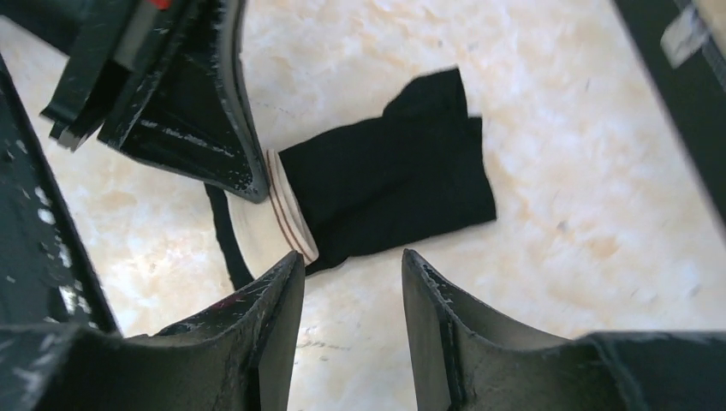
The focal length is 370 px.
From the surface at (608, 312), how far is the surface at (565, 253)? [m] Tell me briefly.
The 3D distance between the surface at (608, 312) and the surface at (565, 253) comes to 0.04 m.
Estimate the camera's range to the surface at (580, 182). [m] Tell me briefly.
From the viewpoint of this photo, the surface at (580, 182) is 0.25 m away.
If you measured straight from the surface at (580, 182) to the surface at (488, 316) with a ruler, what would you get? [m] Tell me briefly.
The surface at (580, 182) and the surface at (488, 316) sit about 0.21 m from each other.
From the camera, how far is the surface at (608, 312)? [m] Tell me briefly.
Relative to the camera, the surface at (608, 312) sits at a depth of 0.22 m.
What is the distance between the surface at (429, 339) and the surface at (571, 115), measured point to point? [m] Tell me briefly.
The distance separating the surface at (429, 339) and the surface at (571, 115) is roughly 0.24 m.
